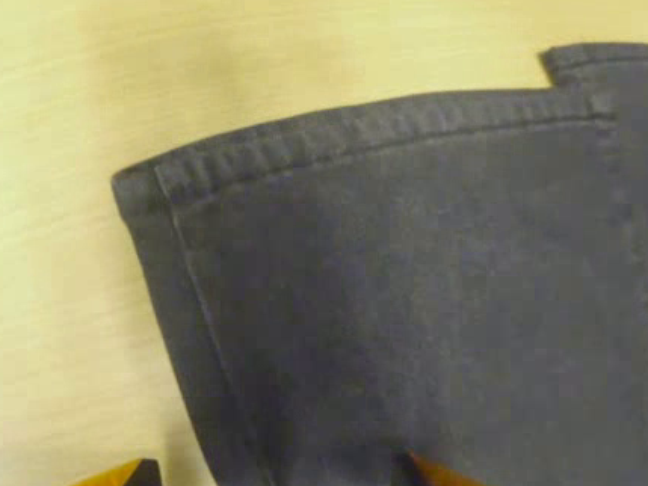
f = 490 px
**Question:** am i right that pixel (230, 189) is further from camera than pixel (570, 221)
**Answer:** no

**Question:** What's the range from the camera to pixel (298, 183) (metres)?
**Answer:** around 0.153m

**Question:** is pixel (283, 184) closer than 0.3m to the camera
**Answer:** yes

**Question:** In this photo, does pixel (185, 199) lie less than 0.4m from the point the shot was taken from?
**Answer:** yes

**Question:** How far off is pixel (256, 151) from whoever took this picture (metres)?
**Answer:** around 0.150m

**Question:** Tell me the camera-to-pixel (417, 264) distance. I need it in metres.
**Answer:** around 0.158m

